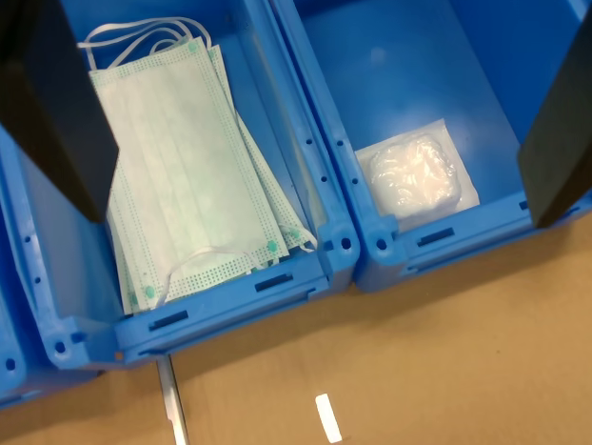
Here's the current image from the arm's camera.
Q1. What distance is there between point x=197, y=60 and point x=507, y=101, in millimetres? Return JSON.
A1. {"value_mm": 212}

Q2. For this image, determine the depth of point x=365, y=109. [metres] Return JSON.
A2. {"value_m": 0.409}

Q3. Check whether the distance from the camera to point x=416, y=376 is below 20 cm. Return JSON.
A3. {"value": false}

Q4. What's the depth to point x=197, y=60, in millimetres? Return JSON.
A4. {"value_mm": 409}

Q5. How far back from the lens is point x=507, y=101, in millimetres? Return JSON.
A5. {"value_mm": 392}

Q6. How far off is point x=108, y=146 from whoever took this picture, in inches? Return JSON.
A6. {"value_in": 4.6}

